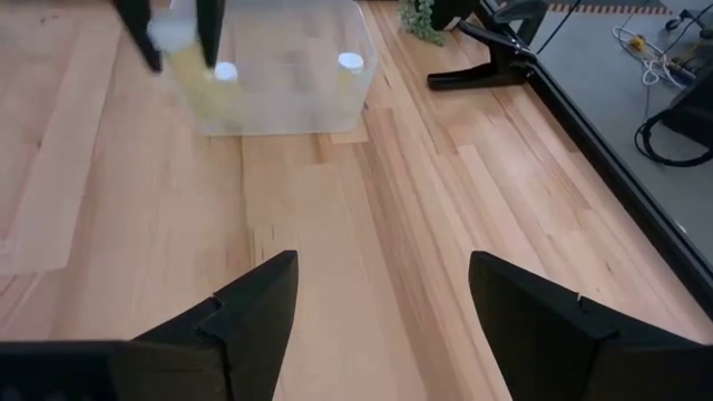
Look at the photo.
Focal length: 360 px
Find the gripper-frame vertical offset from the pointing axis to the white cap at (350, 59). 6.3 cm up
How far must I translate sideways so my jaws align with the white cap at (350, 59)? 1.5 cm to the left
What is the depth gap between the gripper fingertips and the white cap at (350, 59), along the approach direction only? approximately 29.8 cm
